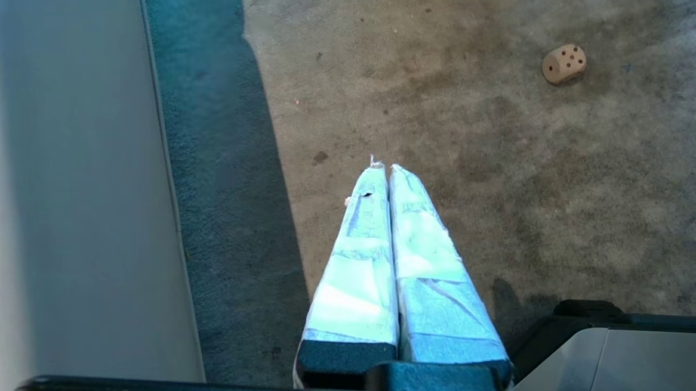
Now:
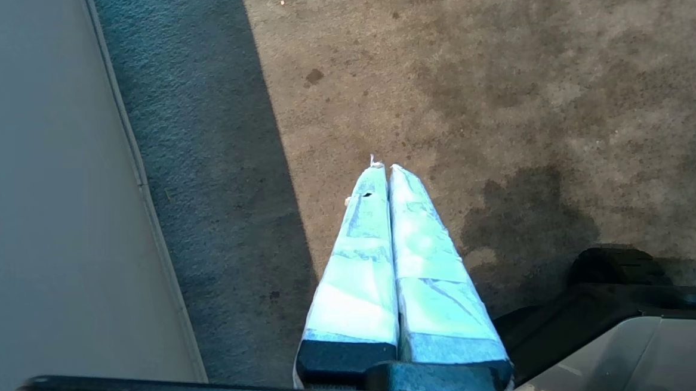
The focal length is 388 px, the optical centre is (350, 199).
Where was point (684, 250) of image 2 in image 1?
[647, 307]
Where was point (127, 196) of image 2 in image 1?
[168, 234]
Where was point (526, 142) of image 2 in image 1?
[497, 211]
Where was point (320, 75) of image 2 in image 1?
[325, 156]
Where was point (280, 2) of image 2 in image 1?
[295, 102]
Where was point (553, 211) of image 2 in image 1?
[526, 271]
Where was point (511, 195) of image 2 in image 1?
[488, 256]
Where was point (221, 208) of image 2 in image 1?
[233, 266]
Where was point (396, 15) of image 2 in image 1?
[386, 112]
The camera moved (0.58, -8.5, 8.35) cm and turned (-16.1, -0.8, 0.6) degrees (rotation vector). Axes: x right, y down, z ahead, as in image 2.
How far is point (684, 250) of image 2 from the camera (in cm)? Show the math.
Match in image 1: (647, 307)
Lens distortion: small
Without the rotation = (647, 307) rotated by (16.1, 0.8, -0.6) degrees = (645, 193)
Disparity in y = 193 - 250 = -57 px
Pixels from centre = 193 - 199 = -6 px
Depth = (focal length * move down - pixels from centre * move ahead) / disparity = (388 * (-8.5) - (-6) * 8.35) / (-57) = (-3298 - (-50.1)) / (-57) = -3247.9 / (-57) = 57.0 cm
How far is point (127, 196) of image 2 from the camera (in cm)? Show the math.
Match in image 1: (168, 234)
Lens distortion: small
Without the rotation = (168, 234) rotated by (16.1, 0.8, -0.6) degrees = (172, 126)
Disparity in y = 126 - 196 = -70 px
Pixels from centre = 126 - 199 = -73 px
Depth = (focal length * move down - pixels from centre * move ahead) / disparity = (388 * (-8.5) - (-73) * 8.35) / (-70) = (-3298 - (-609.55)) / (-70) = -2688.45 / (-70) = 38.4 cm
